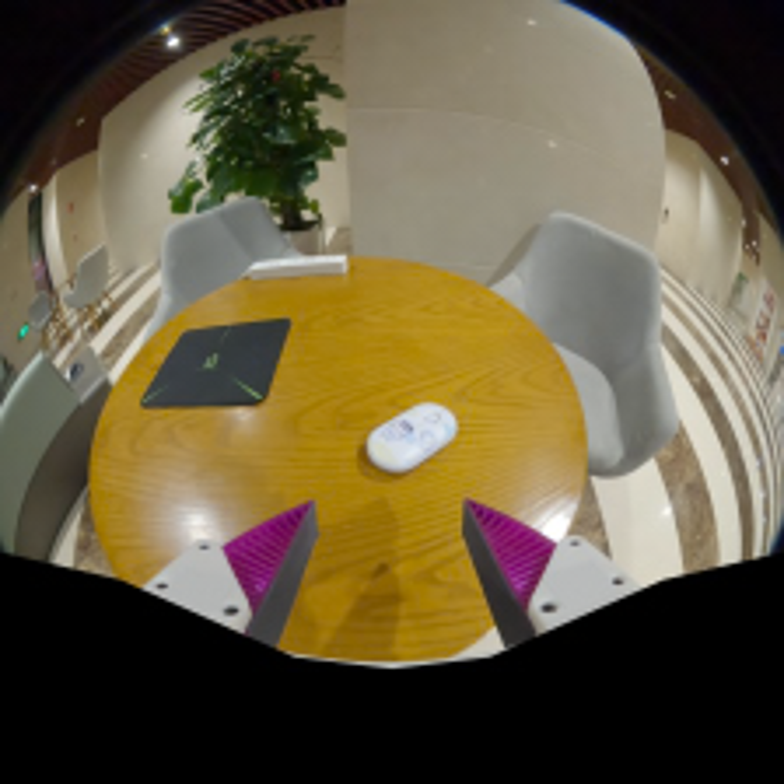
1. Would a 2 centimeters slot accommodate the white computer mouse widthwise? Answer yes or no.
no
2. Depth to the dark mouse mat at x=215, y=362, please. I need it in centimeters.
43.3
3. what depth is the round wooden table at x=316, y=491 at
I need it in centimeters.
29.4
